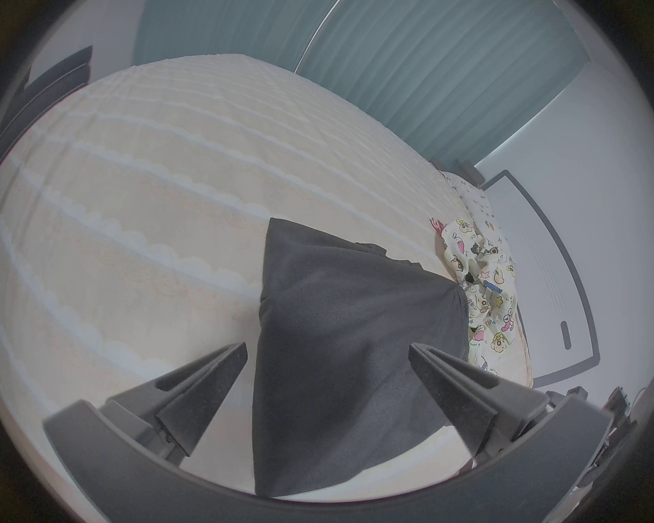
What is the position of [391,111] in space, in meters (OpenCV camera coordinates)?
(0.503, -1.139, 1.042)

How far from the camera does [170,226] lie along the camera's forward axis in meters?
0.12

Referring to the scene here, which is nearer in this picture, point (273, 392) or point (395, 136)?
point (273, 392)

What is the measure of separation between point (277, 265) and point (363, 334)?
0.292ft

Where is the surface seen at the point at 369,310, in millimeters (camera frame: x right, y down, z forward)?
(39, 43, 150)

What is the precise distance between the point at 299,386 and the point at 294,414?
0.063 feet

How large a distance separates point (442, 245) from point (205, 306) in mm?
464

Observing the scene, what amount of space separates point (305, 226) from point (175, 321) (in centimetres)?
13.2

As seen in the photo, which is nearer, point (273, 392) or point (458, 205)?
point (273, 392)

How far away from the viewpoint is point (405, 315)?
171 mm

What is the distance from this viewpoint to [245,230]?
150 mm

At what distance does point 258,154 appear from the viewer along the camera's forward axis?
20.4cm

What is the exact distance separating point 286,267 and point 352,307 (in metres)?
0.06

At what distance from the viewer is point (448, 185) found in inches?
37.23

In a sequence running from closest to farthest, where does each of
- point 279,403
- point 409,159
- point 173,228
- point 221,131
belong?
point 279,403 < point 173,228 < point 221,131 < point 409,159

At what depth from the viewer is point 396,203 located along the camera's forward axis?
1.122ft

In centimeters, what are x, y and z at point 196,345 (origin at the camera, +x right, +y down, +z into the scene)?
(-8.5, 5.5, 9.3)

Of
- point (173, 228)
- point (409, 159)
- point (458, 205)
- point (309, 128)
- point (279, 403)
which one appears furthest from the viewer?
point (458, 205)

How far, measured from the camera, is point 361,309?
14.6cm

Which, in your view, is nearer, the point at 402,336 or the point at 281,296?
the point at 281,296

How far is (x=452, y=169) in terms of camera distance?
137.1cm

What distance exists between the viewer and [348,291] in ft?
0.49

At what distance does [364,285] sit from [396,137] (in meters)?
1.14
